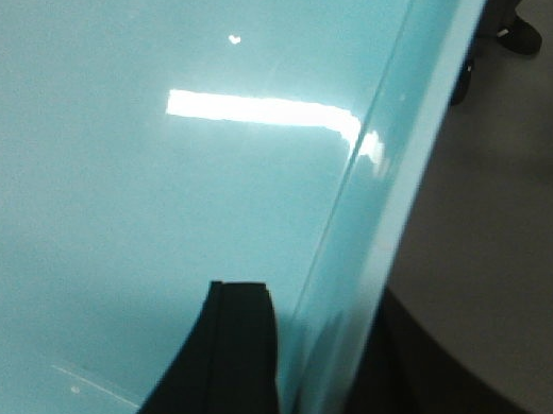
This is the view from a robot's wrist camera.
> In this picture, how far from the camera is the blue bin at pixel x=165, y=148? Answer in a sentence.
From the lens, the blue bin at pixel x=165, y=148 is about 7.4 inches away.
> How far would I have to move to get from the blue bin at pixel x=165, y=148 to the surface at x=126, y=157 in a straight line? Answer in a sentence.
The direct distance between the blue bin at pixel x=165, y=148 and the surface at x=126, y=157 works out to 0.6 inches.
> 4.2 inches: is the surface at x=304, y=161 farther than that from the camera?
yep
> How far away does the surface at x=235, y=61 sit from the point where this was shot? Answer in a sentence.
The camera is separated from the surface at x=235, y=61 by 7.4 inches.
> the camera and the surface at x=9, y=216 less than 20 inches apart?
yep
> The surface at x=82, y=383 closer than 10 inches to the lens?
yep
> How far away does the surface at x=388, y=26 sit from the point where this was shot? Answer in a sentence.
The surface at x=388, y=26 has a depth from the camera of 7.4 inches.
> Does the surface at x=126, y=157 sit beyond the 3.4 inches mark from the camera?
yep
